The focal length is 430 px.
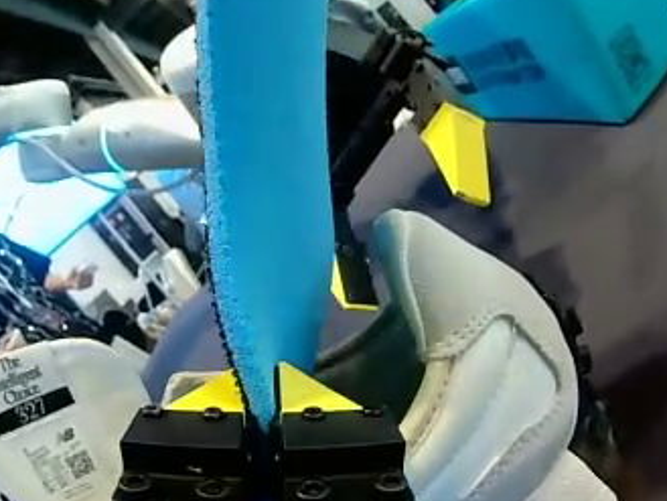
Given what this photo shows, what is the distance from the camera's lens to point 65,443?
0.128 meters

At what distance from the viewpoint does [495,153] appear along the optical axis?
1.394 feet

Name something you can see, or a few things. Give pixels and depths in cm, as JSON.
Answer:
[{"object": "shoe", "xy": [481, 380], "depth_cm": 9.6}]

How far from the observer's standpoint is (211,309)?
69.3 centimetres

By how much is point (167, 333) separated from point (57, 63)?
6.703m

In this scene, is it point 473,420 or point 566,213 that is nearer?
point 473,420

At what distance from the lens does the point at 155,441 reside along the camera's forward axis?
72 mm

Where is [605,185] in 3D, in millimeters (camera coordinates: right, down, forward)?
(190, -38, 250)

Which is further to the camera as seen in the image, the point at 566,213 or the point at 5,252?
the point at 5,252

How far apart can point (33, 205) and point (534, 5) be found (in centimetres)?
215.0

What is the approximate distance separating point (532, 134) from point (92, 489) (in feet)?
1.464

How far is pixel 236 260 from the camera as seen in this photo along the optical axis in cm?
9.1

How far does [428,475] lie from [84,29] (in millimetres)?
6888

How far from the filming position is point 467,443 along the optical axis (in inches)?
3.84

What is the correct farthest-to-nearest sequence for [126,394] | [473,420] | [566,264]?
[566,264] → [126,394] → [473,420]

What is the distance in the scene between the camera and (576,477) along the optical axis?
10.9 cm

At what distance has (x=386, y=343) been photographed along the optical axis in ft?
0.482

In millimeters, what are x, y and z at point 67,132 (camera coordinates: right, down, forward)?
(-367, -160, 496)
